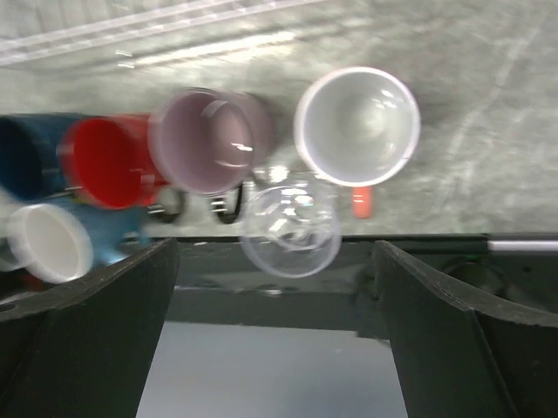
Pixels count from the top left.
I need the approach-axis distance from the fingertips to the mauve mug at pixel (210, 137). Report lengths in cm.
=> About 20.5 cm.
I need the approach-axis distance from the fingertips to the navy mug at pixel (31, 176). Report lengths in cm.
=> About 18.3 cm.
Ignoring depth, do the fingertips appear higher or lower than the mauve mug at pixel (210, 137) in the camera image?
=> The fingertips are lower in the camera image.
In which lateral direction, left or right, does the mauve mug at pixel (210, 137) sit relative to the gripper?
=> Confirmed: left.
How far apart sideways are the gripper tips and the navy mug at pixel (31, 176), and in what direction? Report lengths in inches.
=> Best guess: 10.9 in left.
